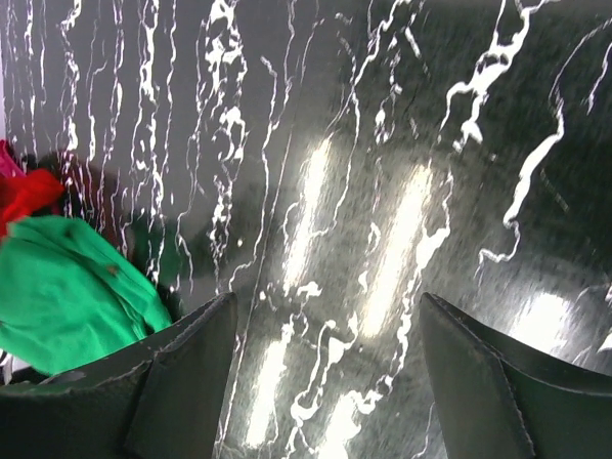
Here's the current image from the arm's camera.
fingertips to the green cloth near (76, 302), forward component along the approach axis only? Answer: 6.5 inches
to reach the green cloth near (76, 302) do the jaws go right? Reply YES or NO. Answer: NO
